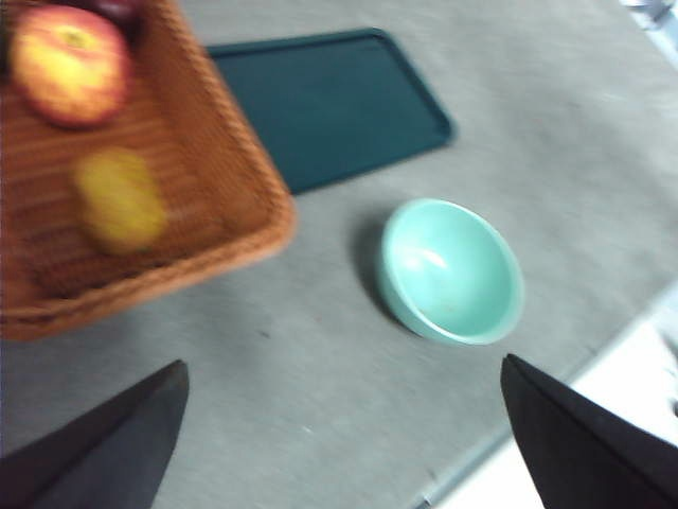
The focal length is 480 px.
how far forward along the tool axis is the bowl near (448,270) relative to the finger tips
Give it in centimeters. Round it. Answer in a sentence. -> The gripper's remaining advance to be level with the bowl near (448,270) is 30 cm.
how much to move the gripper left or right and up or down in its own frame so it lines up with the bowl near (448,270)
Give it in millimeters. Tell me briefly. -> It's 91 mm to the right and 95 mm down.
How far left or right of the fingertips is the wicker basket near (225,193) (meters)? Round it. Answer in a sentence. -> The lateral offset of the wicker basket near (225,193) from the gripper fingertips is 0.09 m to the left.
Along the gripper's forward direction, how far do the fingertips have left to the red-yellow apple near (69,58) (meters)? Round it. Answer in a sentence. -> For the fingertips to be even with the red-yellow apple near (69,58), the arm must advance 0.22 m.
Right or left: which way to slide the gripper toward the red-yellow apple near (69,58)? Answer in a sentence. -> Measured against the claw, the red-yellow apple near (69,58) lies left.
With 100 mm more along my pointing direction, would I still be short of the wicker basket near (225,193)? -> Yes
